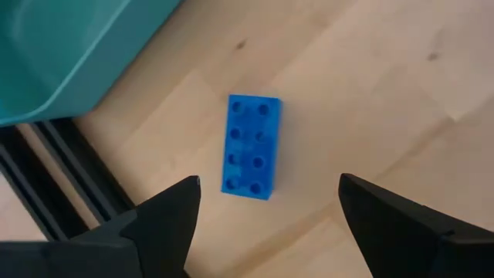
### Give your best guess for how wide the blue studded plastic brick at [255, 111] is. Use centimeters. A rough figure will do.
3 centimeters

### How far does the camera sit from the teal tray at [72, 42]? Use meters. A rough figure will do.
0.20 meters

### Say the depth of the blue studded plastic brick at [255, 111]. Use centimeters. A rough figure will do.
15 centimeters

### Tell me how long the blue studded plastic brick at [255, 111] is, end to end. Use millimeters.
60 millimeters

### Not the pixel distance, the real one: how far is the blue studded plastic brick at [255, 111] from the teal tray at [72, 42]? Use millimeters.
172 millimeters

